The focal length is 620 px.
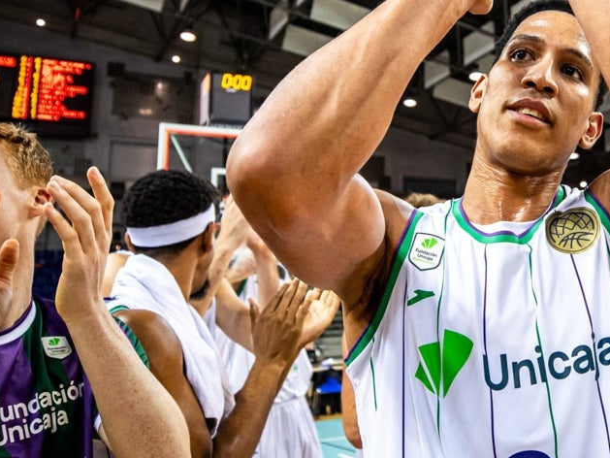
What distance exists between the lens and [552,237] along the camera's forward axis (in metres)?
1.27

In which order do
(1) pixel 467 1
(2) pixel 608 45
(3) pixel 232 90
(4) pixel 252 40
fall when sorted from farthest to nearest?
(4) pixel 252 40
(3) pixel 232 90
(1) pixel 467 1
(2) pixel 608 45

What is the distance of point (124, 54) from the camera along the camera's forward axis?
14.8 m

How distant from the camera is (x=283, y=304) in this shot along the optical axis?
219 centimetres

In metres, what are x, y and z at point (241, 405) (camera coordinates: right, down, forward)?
(-0.19, 0.57, 2.11)

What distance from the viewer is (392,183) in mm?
16233

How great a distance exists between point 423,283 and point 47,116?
12.8 metres

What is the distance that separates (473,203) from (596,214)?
0.28 m

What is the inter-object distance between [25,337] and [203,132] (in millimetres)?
5785

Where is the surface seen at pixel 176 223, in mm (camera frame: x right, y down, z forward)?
(-490, -26, 2553)

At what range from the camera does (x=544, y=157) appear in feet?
4.23

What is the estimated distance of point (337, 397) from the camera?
11537mm

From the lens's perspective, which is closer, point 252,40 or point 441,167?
point 252,40

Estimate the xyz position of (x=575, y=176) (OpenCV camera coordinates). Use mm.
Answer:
(8638, -1680, 18553)

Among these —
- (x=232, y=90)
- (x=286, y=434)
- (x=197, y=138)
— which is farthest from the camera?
(x=232, y=90)

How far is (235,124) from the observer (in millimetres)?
10678

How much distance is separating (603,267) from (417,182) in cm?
1564

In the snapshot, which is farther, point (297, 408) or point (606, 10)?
point (297, 408)

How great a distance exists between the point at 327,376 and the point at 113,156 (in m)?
6.80

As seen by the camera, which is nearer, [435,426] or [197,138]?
[435,426]

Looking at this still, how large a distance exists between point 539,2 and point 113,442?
1.57 meters

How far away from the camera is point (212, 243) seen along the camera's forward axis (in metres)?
2.76

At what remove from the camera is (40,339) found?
1860 mm
